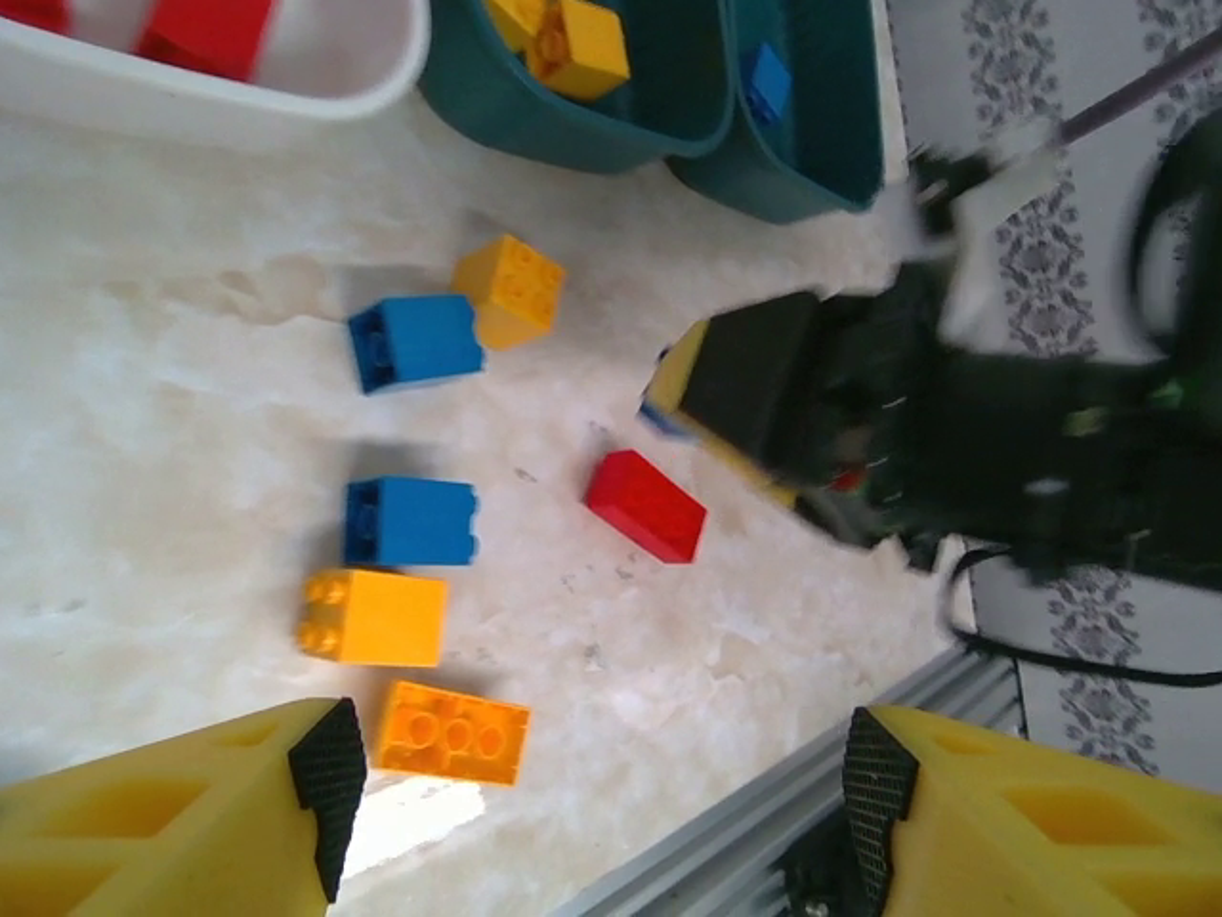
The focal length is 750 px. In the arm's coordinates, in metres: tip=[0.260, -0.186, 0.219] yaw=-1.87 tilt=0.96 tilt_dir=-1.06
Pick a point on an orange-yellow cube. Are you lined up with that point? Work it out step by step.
Orange-yellow cube: pixel (510, 285)
Where the gripper would land if lowered straight down: (153, 652)
Error right in the picture ≈ 0.104 m
Error up in the picture ≈ 0.143 m
Picture right, in the arm's axes = (cos(yaw), sin(yaw)) = (cos(-1.87), sin(-1.87)) = (-0.295, -0.956)
Picture up, in the arm's axes = (-sin(yaw), cos(yaw)) = (0.956, -0.295)
Move = error right × picture right + error up × picture up = 0.104 × (-0.295, -0.956) + 0.143 × (0.956, -0.295) = (0.106, -0.142) m
Target = tip + move = (0.260, -0.186) + (0.106, -0.142) = (0.366, -0.328) m
Distance to move = √(0.106² + (-0.142)²) = 0.177 m
Lined up (within 0.02 m)? 0.177 ≥ 0.02, so no
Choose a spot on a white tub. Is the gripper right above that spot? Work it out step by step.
White tub: pixel (340, 58)
Where the gripper would land if lowered straight down: (153, 652)
Error right in the picture ≈ 0.034 m
Error up in the picture ≈ 0.220 m
Picture right, in the arm's axes = (cos(yaw), sin(yaw)) = (cos(-1.87), sin(-1.87)) = (-0.295, -0.956)
Picture up, in the arm's axes = (-sin(yaw), cos(yaw)) = (0.956, -0.295)
Move = error right × picture right + error up × picture up = 0.034 × (-0.295, -0.956) + 0.220 × (0.956, -0.295) = (0.200, -0.097) m
Target = tip + move = (0.260, -0.186) + (0.200, -0.097) = (0.460, -0.283) m
Distance to move = √(0.200² + (-0.097)²) = 0.222 m
Lined up (within 0.02 m)? 0.222 ≥ 0.02, so no
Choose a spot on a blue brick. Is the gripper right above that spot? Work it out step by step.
Blue brick: pixel (405, 520)
Where the gripper would land if lowered straight down: (153, 652)
Error right in the picture ≈ 0.069 m
Error up in the picture ≈ 0.045 m
Picture right, in the arm's axes = (cos(yaw), sin(yaw)) = (cos(-1.87), sin(-1.87)) = (-0.295, -0.956)
Picture up, in the arm's axes = (-sin(yaw), cos(yaw)) = (0.956, -0.295)
Move = error right × picture right + error up × picture up = 0.069 × (-0.295, -0.956) + 0.045 × (0.956, -0.295) = (0.023, -0.079) m
Target = tip + move = (0.260, -0.186) + (0.023, -0.079) = (0.283, -0.265) m
Distance to move = √(0.023² + (-0.079)²) = 0.082 m
Lined up (within 0.02 m)? 0.082 ≥ 0.02, so no
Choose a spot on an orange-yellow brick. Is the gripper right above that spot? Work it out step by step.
Orange-yellow brick: pixel (367, 616)
Where the gripper would land if lowered straight down: (153, 652)
Error right in the picture ≈ 0.057 m
Error up in the picture ≈ 0.012 m
Picture right, in the arm's axes = (cos(yaw), sin(yaw)) = (cos(-1.87), sin(-1.87)) = (-0.295, -0.956)
Picture up, in the arm's axes = (-sin(yaw), cos(yaw)) = (0.956, -0.295)
Move = error right × picture right + error up × picture up = 0.057 × (-0.295, -0.956) + 0.012 × (0.956, -0.295) = (-0.005, -0.058) m
Target = tip + move = (0.260, -0.186) + (-0.005, -0.058) = (0.255, -0.244) m
Distance to move = √((-0.005)² + (-0.058)²) = 0.058 m
Lined up (within 0.02 m)? 0.058 ≥ 0.02, so no
